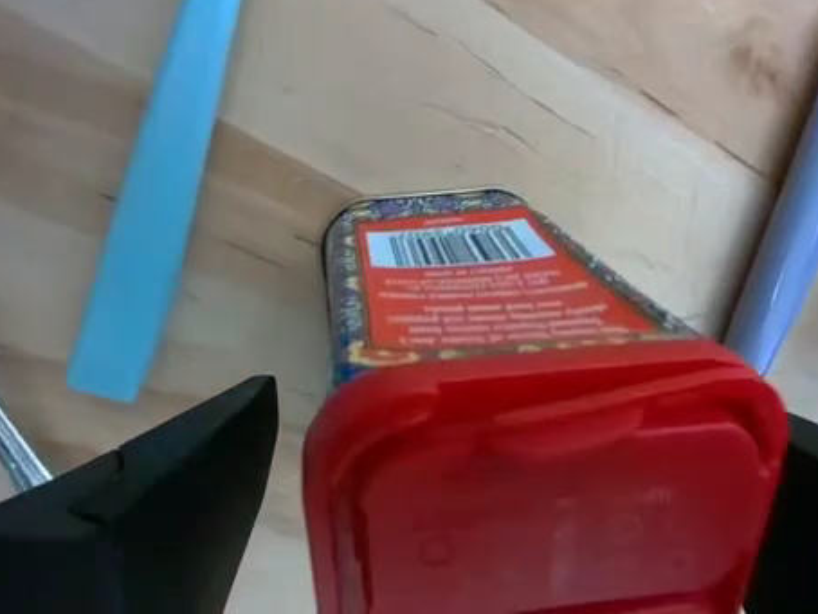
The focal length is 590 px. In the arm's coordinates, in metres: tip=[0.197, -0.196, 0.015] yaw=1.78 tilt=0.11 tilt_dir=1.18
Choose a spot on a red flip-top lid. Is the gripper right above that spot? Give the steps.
Red flip-top lid: at (543, 481)
Going straight down, the gripper lands at: (450, 326)
Gap right in the image ≈ -0.002 m
Gap up in the image ≈ 0.023 m (measured in the arm's xy plane; from this camera angle, the point appears below the landing spot)
Image right, in the arm's axes = (cos(yaw), sin(yaw)) = (cos(1.78), sin(1.78)) = (-0.208, 0.978)
Image up, in the arm's axes = (-sin(yaw), cos(yaw)) = (-0.978, -0.208)
Move = gap right × image right + gap up × image up = -0.002 × (-0.208, 0.978) + 0.023 × (-0.978, -0.208) = (-0.022, -0.007) m
Goal = tip + move = (0.197, -0.196) + (-0.022, -0.007) = (0.175, -0.203) m
Distance to move = √((-0.022)² + (-0.007)²) = 0.023 m
Lined up (within 0.02 m)? 0.023 ≥ 0.02, so no
